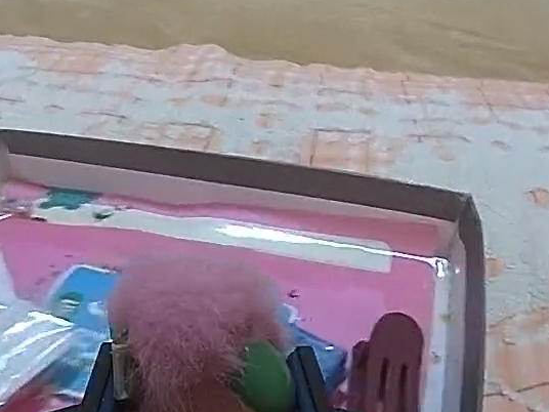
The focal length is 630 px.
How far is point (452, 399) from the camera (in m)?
0.236
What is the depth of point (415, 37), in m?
0.683
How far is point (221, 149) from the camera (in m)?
0.441
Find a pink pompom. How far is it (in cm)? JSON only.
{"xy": [186, 315], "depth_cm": 10.9}
